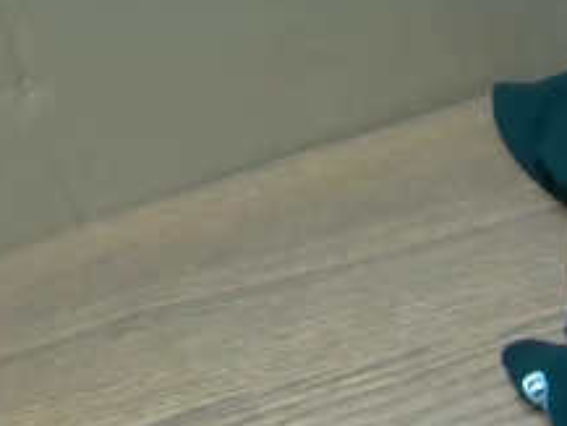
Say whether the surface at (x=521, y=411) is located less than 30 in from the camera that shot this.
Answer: Yes.
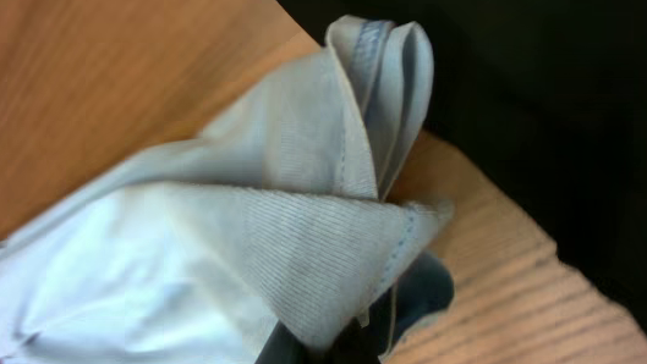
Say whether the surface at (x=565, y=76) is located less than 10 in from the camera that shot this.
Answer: Yes.
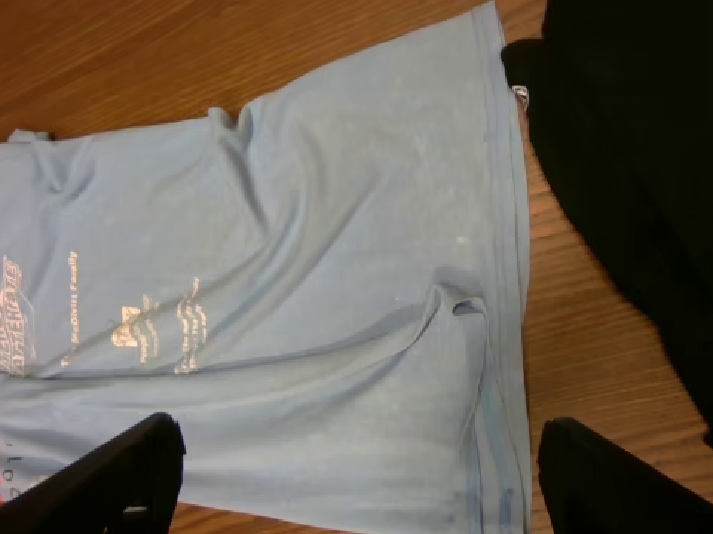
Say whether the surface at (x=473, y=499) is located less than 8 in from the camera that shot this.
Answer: No.
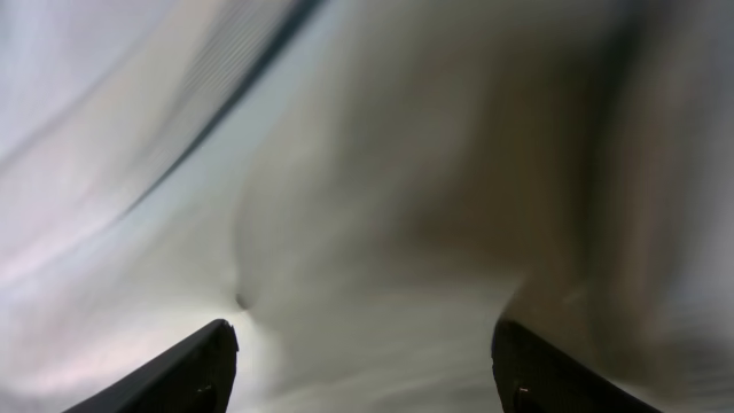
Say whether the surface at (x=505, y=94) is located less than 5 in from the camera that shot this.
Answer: Yes.
